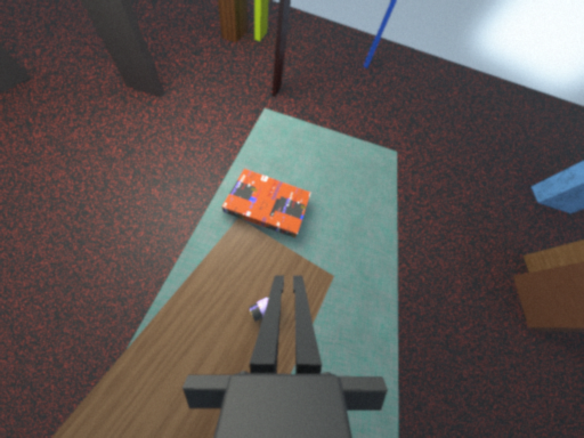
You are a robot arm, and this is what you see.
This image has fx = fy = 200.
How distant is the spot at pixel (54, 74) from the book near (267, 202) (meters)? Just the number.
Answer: 2.561
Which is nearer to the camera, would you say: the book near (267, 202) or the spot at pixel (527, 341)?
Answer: book near (267, 202)
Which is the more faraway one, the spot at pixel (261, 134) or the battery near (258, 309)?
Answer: spot at pixel (261, 134)
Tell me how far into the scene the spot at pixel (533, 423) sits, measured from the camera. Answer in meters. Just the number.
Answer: 1.091
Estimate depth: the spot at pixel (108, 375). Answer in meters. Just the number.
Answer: 0.356
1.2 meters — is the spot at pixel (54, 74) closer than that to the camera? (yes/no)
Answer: no
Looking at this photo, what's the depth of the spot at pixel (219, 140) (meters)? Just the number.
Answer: 1.669
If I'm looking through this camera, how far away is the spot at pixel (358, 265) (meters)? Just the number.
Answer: 0.536
